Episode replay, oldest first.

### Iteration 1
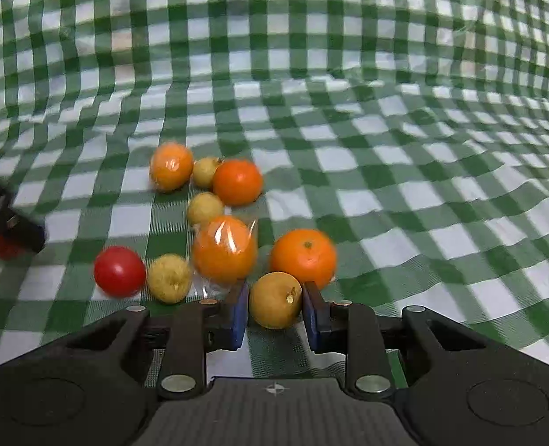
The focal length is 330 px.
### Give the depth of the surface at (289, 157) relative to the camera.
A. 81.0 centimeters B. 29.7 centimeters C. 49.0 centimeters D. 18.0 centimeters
B

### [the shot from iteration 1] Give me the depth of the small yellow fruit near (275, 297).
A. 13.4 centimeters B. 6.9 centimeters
A


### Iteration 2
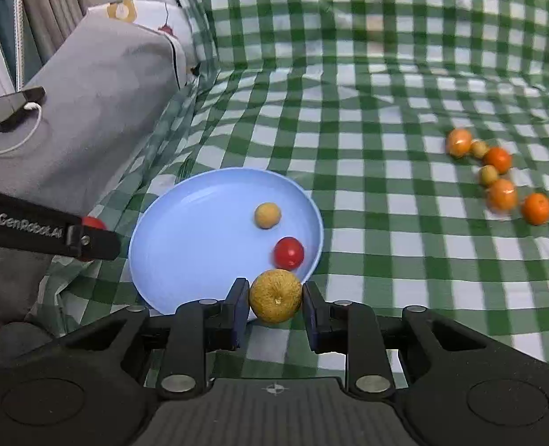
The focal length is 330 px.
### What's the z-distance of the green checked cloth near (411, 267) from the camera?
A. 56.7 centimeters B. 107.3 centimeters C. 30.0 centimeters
C

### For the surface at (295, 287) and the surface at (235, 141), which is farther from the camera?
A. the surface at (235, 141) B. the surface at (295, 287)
A

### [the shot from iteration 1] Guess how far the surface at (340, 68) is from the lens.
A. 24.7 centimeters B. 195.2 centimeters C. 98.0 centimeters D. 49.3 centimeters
D

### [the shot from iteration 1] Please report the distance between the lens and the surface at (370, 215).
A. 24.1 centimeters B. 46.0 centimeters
A

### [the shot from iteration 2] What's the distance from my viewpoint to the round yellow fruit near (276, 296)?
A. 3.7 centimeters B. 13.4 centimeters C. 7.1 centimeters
B

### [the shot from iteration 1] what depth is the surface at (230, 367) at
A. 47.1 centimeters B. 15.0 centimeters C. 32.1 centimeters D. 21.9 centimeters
B

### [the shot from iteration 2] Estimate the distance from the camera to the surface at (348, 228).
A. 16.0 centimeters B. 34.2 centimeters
B

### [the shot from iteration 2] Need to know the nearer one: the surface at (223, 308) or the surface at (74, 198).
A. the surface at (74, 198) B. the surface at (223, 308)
B

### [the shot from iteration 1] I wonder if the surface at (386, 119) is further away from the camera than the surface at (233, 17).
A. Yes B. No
B

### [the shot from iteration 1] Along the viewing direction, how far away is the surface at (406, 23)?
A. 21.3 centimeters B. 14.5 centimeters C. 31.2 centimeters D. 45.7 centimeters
D

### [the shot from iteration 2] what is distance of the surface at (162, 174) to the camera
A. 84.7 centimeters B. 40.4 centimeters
B

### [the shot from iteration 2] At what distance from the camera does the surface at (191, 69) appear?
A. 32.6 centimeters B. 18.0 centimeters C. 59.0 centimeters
C

